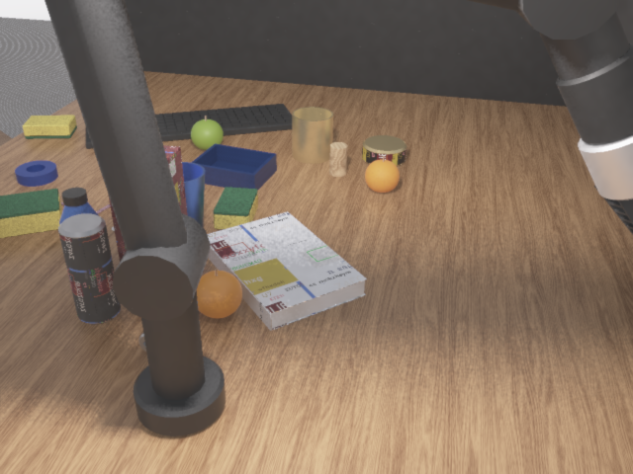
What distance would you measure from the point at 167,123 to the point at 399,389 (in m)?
0.85

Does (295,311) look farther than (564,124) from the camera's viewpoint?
No

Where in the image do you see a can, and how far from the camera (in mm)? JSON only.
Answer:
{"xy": [89, 268], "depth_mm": 749}

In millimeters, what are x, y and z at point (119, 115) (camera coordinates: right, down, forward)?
(-152, -94, 489)

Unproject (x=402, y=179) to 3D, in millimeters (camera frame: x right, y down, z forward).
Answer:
(157, -106, 1165)

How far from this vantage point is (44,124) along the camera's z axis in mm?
1283

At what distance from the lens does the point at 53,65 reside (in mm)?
4667

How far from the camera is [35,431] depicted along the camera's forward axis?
25.57 inches

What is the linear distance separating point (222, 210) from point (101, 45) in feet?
1.74

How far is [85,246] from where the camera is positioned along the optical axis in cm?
73.3

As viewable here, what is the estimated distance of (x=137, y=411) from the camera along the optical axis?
2.140 feet

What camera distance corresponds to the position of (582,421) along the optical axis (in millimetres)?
674

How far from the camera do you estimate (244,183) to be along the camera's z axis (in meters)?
1.10

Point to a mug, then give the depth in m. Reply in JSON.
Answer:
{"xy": [312, 134], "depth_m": 1.186}

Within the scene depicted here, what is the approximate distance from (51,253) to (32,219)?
75mm

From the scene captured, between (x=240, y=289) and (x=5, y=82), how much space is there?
420.5 centimetres

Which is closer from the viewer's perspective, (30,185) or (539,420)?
(539,420)

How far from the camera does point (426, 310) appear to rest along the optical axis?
0.83 m

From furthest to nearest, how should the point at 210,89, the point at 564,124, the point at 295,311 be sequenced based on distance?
1. the point at 210,89
2. the point at 564,124
3. the point at 295,311
